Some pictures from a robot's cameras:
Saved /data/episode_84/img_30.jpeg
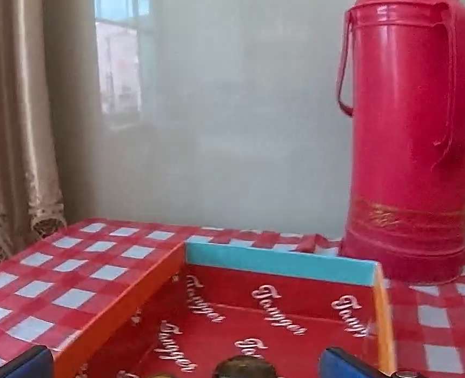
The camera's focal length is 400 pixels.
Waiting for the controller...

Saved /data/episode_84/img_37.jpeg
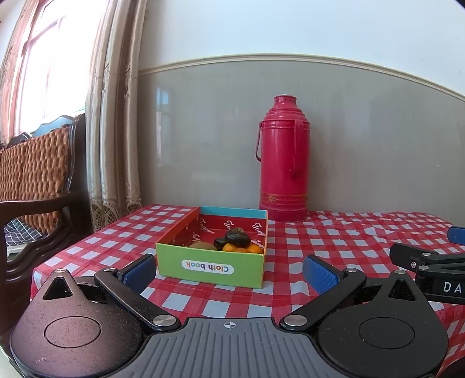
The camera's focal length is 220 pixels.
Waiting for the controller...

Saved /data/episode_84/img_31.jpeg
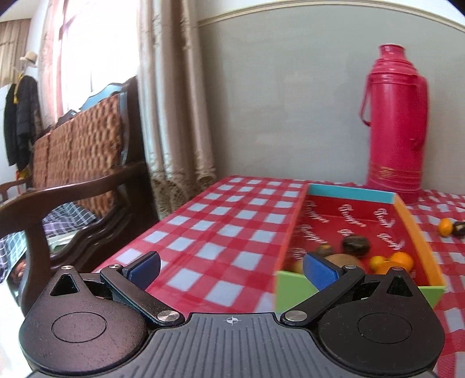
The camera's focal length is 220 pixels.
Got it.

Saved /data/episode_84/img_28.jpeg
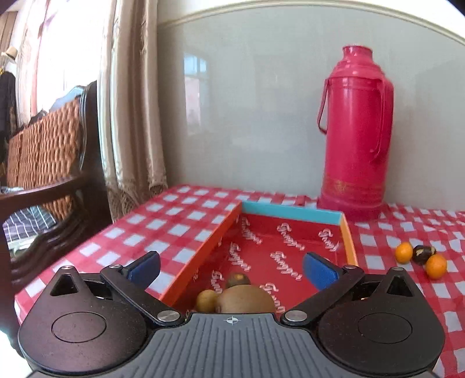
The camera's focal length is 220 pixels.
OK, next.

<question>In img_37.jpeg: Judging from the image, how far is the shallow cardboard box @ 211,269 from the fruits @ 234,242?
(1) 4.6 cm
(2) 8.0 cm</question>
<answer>2</answer>
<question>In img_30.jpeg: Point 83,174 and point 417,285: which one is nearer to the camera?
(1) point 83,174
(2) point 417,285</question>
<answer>2</answer>
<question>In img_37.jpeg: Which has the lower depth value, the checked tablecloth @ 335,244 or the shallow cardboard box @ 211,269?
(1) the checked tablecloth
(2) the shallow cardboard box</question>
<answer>2</answer>
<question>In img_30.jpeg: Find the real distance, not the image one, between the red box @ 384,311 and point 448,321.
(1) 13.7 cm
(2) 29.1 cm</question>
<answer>1</answer>
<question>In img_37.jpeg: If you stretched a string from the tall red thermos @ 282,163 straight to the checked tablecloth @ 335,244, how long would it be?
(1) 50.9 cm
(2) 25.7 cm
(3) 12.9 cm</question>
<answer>2</answer>
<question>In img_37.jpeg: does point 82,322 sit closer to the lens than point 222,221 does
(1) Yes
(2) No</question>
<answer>1</answer>
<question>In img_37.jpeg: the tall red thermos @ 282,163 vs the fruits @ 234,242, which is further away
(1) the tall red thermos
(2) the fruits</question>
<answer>1</answer>
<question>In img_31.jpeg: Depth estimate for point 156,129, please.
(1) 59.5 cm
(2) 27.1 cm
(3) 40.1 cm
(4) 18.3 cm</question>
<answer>1</answer>
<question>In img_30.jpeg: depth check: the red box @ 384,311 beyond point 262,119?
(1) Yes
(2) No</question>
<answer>2</answer>
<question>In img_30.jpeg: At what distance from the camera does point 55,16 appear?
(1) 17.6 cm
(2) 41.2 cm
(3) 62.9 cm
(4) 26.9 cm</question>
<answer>3</answer>
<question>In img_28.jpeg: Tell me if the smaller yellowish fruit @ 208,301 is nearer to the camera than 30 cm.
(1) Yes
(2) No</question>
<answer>1</answer>
